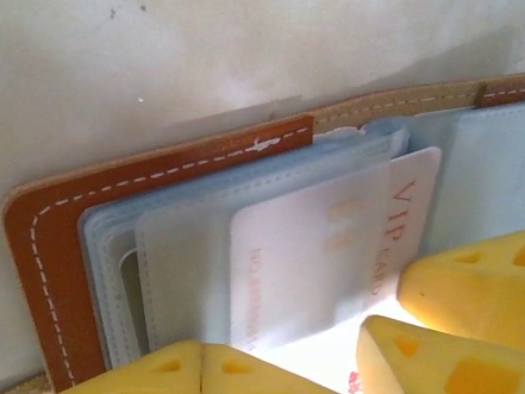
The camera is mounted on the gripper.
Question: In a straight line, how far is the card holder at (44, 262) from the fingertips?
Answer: Roughly 1.6 in.

